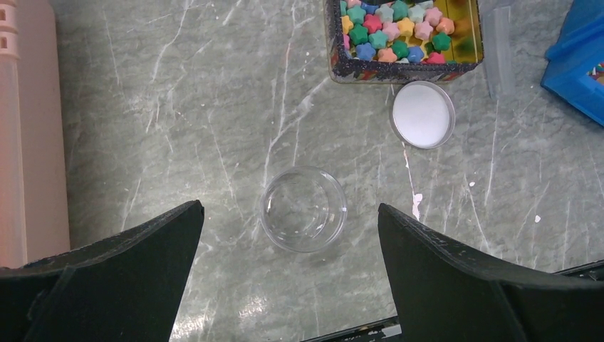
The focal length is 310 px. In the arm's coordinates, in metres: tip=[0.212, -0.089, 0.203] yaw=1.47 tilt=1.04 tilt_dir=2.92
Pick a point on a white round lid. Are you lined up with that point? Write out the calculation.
White round lid: at (422, 110)
Spot straight below the gripper: (259, 213)
Gap right in the picture ≈ 0.198 m
Gap up in the picture ≈ 0.131 m
Picture right, in the arm's axes = (cos(yaw), sin(yaw)) = (cos(1.47), sin(1.47)) = (0.101, 0.995)
Picture up, in the arm's axes = (-sin(yaw), cos(yaw)) = (-0.995, 0.101)
Move = gap right × picture right + gap up × picture up = 0.198 × (0.101, 0.995) + 0.131 × (-0.995, 0.101) = (-0.110, 0.210) m
New position = tip + move = (0.212, -0.089) + (-0.110, 0.210) = (0.102, 0.121) m
Length of the move = √((-0.110)² + 0.210²) = 0.237 m
Lined up (within 0.02 m)? 0.237 ≥ 0.02, so no
